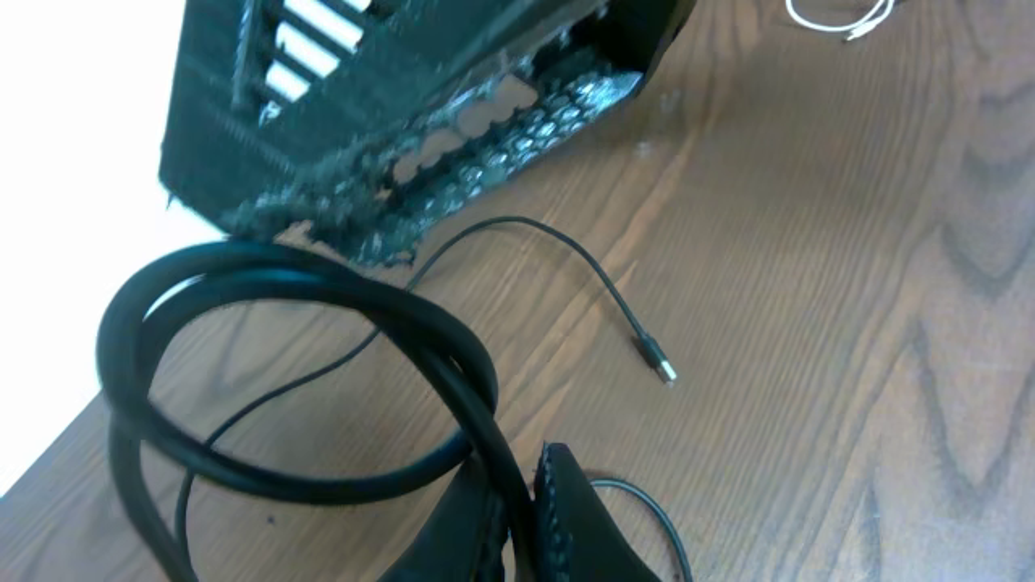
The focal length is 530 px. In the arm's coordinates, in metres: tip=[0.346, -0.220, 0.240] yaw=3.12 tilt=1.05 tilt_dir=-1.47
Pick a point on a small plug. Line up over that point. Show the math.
Small plug: pixel (652, 353)
Where the gripper would land: (517, 477)
Gap right in the image ≈ 0.040 m
Gap up in the image ≈ 0.136 m
Image right, in the arm's axes = (cos(yaw), sin(yaw)) = (cos(3.12), sin(3.12)) = (-1.000, 0.022)
Image up, in the arm's axes = (-sin(yaw), cos(yaw)) = (-0.022, -1.000)
Move = gap right × image right + gap up × image up = 0.040 × (-1.000, 0.022) + 0.136 × (-0.022, -1.000) = (-0.043, -0.135) m
Goal = tip + move = (0.346, -0.220) + (-0.043, -0.135) = (0.303, -0.355) m
Distance to move = √((-0.043)² + (-0.135)²) = 0.142 m
Lined up before moving (within 0.02 m)? 0.142 ≥ 0.02, so no
